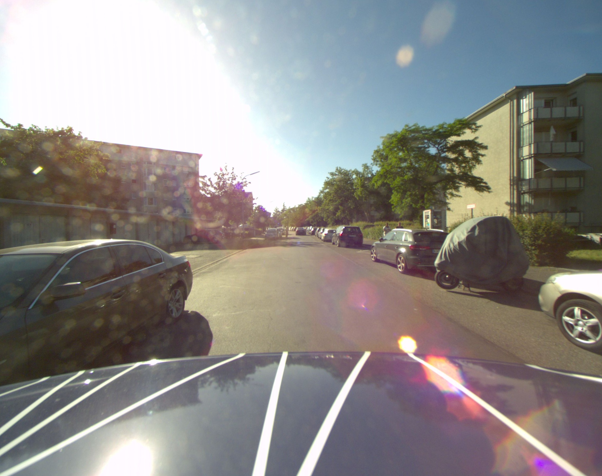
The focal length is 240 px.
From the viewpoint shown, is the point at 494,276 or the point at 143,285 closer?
the point at 143,285

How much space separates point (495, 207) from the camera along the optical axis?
23075 millimetres

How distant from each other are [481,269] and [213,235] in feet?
74.2

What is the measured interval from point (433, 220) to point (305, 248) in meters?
9.44

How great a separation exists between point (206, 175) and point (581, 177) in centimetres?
4404

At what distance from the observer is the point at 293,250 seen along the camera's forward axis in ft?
57.2

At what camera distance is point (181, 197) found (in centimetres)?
4542

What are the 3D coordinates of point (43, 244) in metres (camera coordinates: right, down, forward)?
(-12.30, 0.31, 10.82)

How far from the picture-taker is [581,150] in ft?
64.2

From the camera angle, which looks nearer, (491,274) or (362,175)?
(491,274)

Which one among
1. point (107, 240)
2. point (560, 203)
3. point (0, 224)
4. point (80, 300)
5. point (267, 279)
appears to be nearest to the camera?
point (80, 300)

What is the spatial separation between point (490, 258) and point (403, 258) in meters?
2.31

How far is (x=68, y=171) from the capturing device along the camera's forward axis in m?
19.7

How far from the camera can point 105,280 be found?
2.76 metres

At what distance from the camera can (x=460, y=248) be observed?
566cm

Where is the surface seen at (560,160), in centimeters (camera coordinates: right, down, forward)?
(1963, -594, 1973)

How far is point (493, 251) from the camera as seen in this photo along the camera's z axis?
5.62 m

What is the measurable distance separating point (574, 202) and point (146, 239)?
34.1 metres

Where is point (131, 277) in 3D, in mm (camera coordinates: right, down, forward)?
(-2691, 620, 3694)

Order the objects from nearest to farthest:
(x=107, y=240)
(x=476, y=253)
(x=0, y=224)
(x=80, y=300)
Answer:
(x=80, y=300)
(x=476, y=253)
(x=0, y=224)
(x=107, y=240)

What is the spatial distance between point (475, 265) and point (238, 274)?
22.7ft

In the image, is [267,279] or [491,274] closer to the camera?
[491,274]

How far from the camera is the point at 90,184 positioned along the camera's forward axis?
23.1 meters
